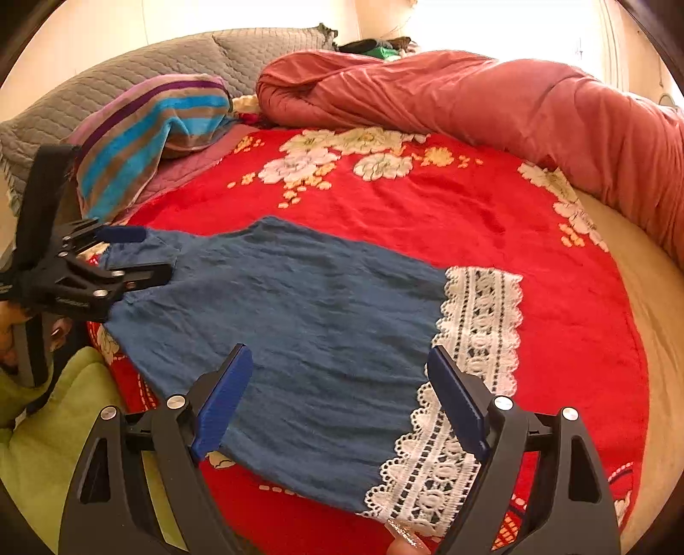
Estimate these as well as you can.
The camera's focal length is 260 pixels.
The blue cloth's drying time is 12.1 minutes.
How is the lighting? The scene is brightly lit, with a washed-out bright area at the top.
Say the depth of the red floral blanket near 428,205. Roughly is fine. Roughly 0.33 metres.
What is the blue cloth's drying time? The blue cloth's drying time is 12.1 minutes.
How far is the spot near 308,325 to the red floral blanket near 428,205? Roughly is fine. Around 0.24 metres.
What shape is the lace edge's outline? Wavy and scalloped
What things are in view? A blue cloth with white lace trim, a red floral blanket, a striped cloth, a grey quilted item, a pinkish-red bundled cover, and black grippers with blue pads are in view.
